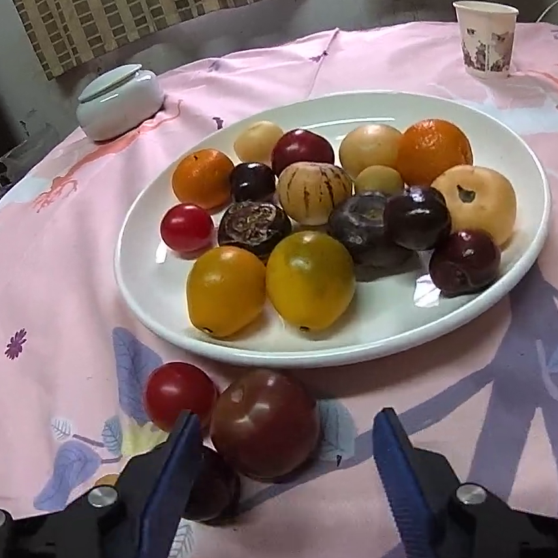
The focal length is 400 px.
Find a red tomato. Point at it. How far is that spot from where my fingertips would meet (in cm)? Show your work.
Where the fingertips would meet: at (291, 427), depth ~ 12.9 cm
Red tomato: at (186, 227), depth ~ 22.6 cm
Ahead = object depth - fingertip depth = 22.6 - 12.9 = 9.7 cm
Right of the fingertips ~ -6.0 cm
Down from the fingertips ~ -8.9 cm
Total distance = sqrt(ahead**2 + right**2 + down**2) = sqrt(9.7**2 + (-6.0)**2 + (-8.9)**2) = 14.5 cm
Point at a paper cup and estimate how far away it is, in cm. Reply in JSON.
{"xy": [487, 24], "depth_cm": 28.7}
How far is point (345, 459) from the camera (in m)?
0.146
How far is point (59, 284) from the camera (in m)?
0.282
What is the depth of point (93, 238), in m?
0.308
